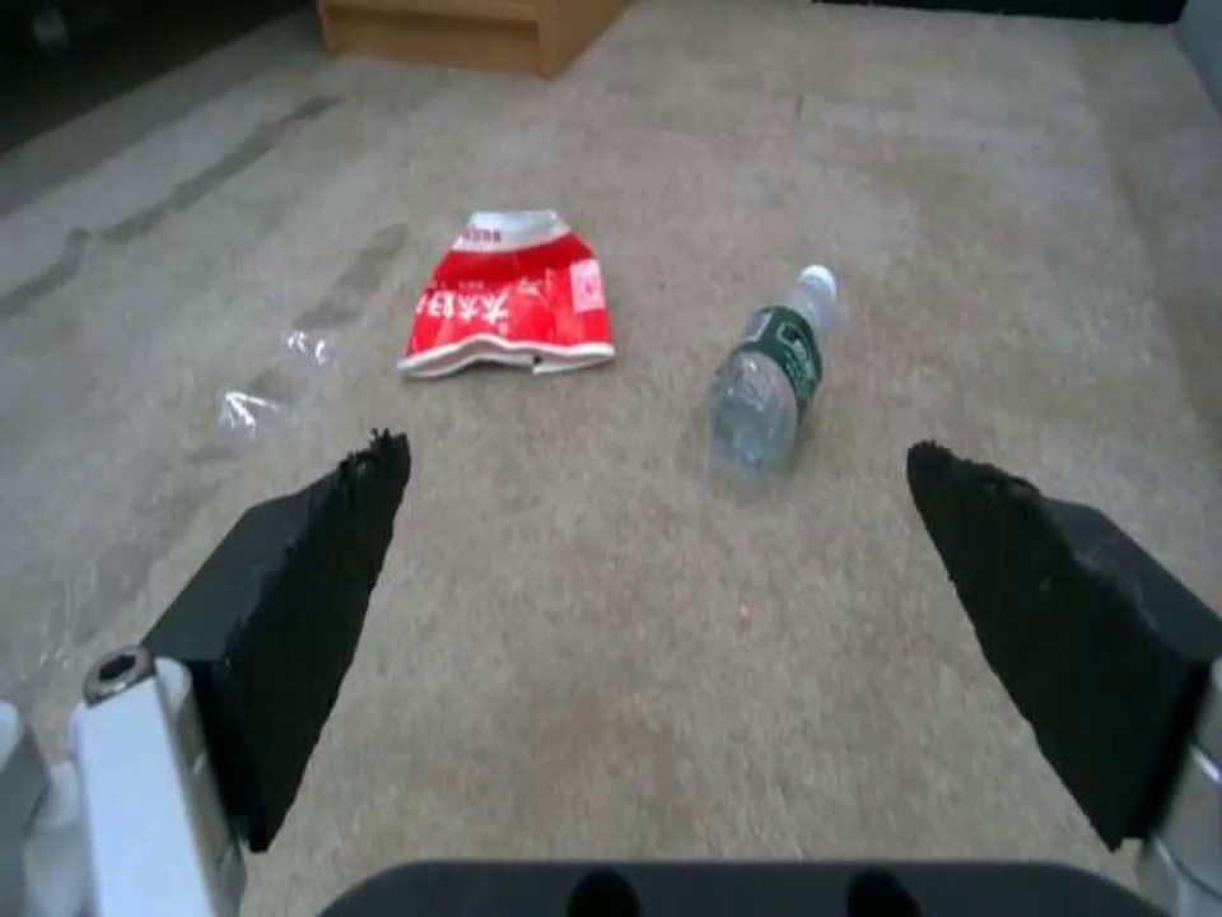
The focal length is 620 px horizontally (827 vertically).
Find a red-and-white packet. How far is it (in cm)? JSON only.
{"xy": [516, 297], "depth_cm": 48.7}
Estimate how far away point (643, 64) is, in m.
0.90
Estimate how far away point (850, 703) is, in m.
0.31
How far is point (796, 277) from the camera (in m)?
0.55
